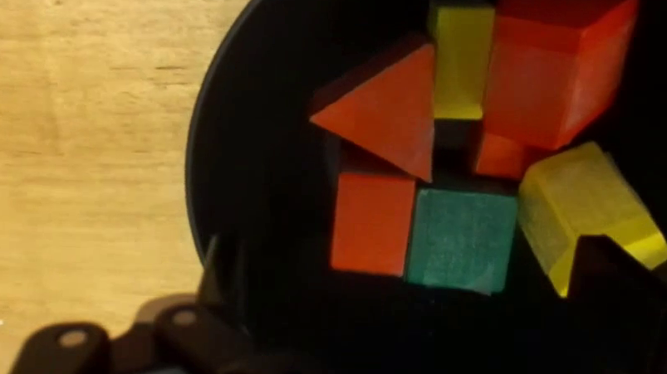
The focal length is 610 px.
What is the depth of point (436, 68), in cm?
19.9
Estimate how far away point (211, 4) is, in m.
0.23
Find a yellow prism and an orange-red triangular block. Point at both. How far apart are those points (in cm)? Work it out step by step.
Yellow prism: pixel (580, 201), depth ≈ 20.4 cm
Orange-red triangular block: pixel (373, 106), depth ≈ 19.6 cm
Offset in the image plane ≈ 7.7 cm
Depth offset = 20.4 - 19.6 = 0.8 cm
Total distance = √(offset in the image plane² + depth offset²) = √(7.7² + 0.8²) = 7.7 cm
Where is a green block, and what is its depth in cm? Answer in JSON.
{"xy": [462, 221], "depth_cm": 22.5}
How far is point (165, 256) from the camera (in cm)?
27.5
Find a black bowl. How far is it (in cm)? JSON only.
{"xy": [395, 332], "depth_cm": 24.4}
